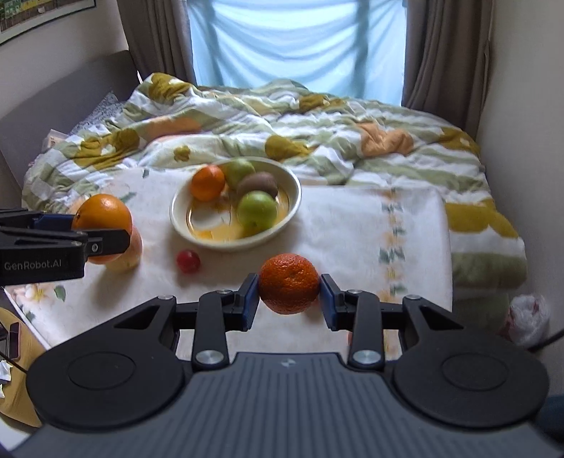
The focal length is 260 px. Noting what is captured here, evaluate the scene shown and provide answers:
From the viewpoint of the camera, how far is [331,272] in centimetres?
31.9

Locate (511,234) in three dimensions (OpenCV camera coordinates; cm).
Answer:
(49.3, 1.9, 41.6)

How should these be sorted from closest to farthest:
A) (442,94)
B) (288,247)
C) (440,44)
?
1. (288,247)
2. (440,44)
3. (442,94)

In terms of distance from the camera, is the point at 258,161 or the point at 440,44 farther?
the point at 440,44

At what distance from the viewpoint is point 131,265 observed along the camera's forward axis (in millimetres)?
322

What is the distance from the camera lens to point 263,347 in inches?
10.20

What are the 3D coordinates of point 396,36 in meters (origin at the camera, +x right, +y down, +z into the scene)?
(0.604, -1.012, 1.045)

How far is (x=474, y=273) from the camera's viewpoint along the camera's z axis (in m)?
0.427

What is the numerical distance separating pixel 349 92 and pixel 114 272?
57.80 inches

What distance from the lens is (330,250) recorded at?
0.342 meters

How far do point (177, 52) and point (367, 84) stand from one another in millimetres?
1134

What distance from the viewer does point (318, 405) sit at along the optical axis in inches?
1.71

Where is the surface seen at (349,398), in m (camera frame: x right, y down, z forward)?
(0.013, 0.034, 0.045)

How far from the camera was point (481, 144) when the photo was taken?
95.9 centimetres

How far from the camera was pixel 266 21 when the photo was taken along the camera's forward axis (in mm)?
1168

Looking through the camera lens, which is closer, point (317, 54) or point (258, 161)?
point (258, 161)

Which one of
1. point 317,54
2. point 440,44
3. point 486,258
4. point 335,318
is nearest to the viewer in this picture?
point 335,318

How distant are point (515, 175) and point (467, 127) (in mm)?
494

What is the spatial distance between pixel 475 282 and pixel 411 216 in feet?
0.776

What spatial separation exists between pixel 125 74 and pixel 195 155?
112.3 cm

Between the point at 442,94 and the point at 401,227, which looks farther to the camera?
the point at 442,94

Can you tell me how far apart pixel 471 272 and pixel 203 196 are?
0.516m

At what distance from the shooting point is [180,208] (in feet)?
1.265
